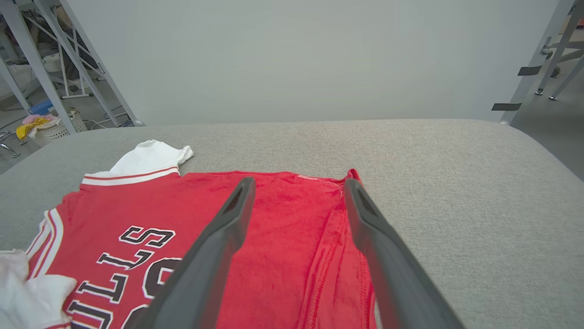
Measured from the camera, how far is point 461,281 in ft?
0.65

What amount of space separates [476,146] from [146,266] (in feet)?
1.56

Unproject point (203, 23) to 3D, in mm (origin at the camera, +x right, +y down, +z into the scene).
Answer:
(-225, -357, 561)

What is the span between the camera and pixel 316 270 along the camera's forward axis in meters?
0.21

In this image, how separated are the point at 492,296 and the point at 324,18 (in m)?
0.56

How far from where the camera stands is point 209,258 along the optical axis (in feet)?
0.22

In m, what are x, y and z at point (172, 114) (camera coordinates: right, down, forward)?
(-0.418, -0.175, 0.783)

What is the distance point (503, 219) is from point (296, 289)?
0.786 feet

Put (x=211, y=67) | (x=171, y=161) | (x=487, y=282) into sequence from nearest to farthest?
(x=487, y=282) < (x=171, y=161) < (x=211, y=67)

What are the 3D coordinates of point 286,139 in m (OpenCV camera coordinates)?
(-0.008, -0.044, 0.402)

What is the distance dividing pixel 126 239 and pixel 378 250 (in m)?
0.31

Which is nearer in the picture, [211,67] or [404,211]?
[404,211]

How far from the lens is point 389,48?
20.51 inches

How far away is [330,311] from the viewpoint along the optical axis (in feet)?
0.60

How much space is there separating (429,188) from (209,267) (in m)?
0.29

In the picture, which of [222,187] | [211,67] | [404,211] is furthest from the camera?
[211,67]

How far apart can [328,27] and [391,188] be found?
16.56 inches

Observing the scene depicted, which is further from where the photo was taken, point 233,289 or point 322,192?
point 322,192

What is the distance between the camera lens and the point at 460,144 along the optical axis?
348 millimetres

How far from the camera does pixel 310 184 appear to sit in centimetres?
29.0

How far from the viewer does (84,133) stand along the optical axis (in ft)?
1.81

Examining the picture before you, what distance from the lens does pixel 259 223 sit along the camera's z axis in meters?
0.26

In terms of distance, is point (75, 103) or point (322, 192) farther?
point (75, 103)
